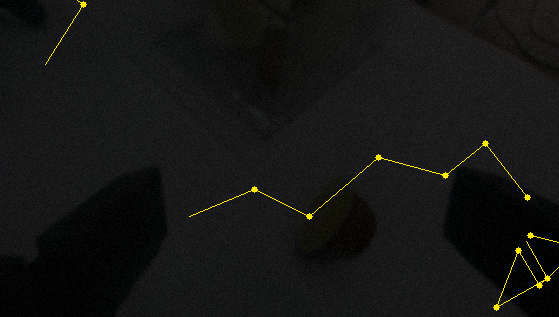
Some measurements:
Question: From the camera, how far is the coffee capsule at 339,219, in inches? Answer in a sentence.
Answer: The coffee capsule at 339,219 sits 6.4 in from the camera.

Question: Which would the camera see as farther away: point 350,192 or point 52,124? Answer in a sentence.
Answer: Comparing point 52,124 and point 350,192, the more distant object is point 52,124.

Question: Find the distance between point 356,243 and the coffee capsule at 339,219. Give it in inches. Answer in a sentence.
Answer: Taking depth into account, point 356,243 and the coffee capsule at 339,219 are 0.8 in apart.

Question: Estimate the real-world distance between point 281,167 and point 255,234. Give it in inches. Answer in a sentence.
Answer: The vector from point 281,167 to point 255,234 has a length of 2.2 in.

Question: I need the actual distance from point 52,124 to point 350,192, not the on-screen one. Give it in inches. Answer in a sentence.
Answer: Point 52,124 and point 350,192 sit about 8.9 in from each other.

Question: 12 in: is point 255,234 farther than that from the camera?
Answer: no

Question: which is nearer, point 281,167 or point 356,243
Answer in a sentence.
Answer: Checking point 281,167 against point 356,243, the one with less depth is point 356,243.

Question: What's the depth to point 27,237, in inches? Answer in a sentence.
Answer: From the viewpoint of this photo, point 27,237 is 7.0 in away.

